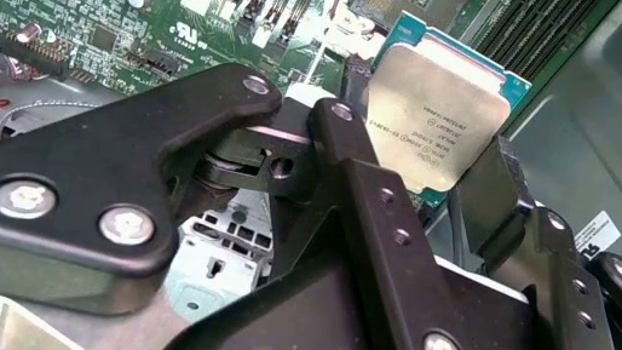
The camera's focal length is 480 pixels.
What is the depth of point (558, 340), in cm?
7.9
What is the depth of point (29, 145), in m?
0.06
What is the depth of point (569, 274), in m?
0.10
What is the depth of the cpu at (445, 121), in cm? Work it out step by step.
Actual span ≈ 4.2 cm
Endpoints: (371, 79), (486, 145)
Apparent span = √((486 - 371)² + (145 - 79)²) = 133 px
Depth = focal length × actual span / apparent span = 480 × 4.2 / 133 = 15.2 cm
